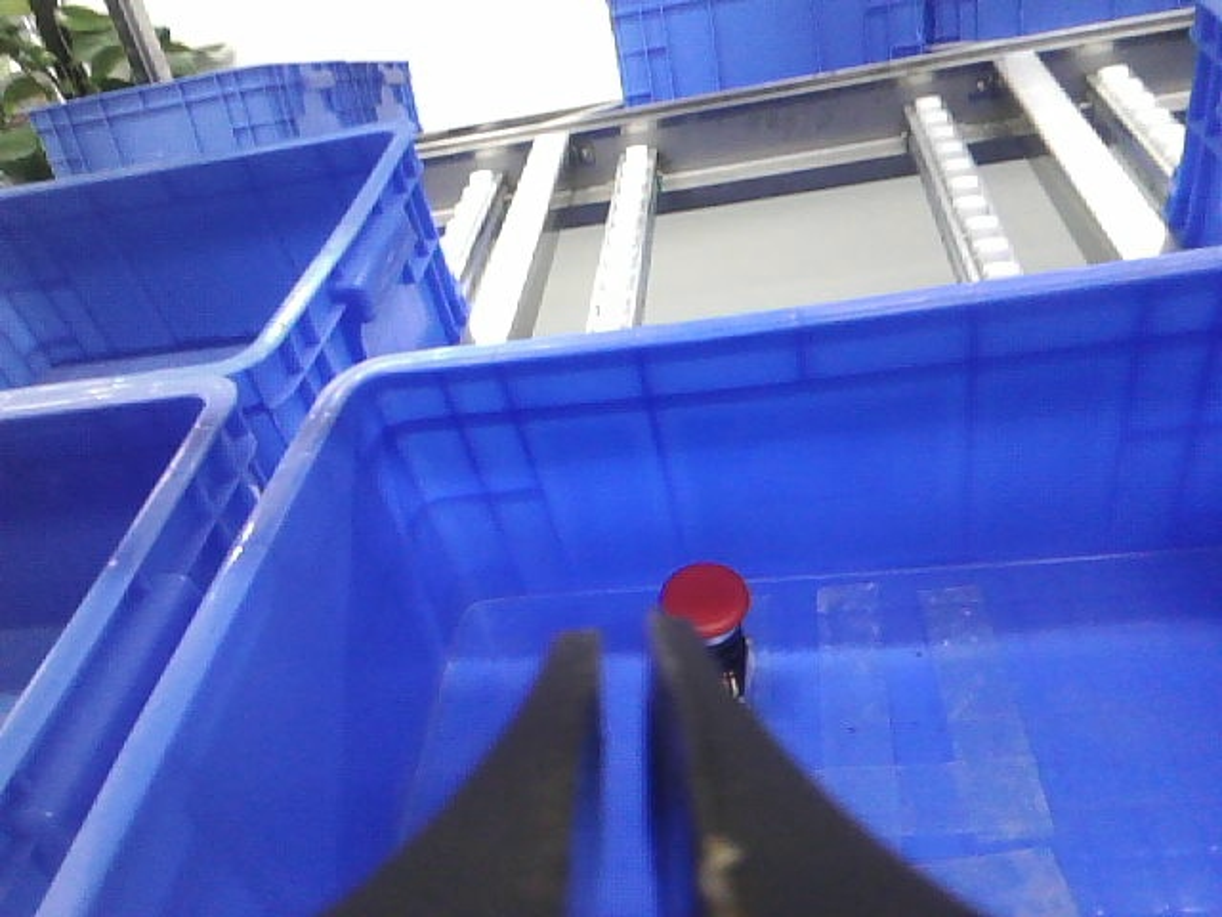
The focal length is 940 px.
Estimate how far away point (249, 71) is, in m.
1.43
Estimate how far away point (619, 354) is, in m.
0.41
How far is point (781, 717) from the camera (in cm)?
44.0
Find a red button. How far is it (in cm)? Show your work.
Position in the image: (701, 593)
Endpoints: (674, 574), (742, 620)
Size in the image = sqrt((742 - 674)**2 + (620 - 574)**2) = 82 px
Physical size ~ 3.6 cm
Distance from the camera = focal length * physical size / size in the image = 940 * 3.6 / 82 = 41.3 cm
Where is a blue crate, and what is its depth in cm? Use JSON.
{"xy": [957, 486], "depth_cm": 44.2}
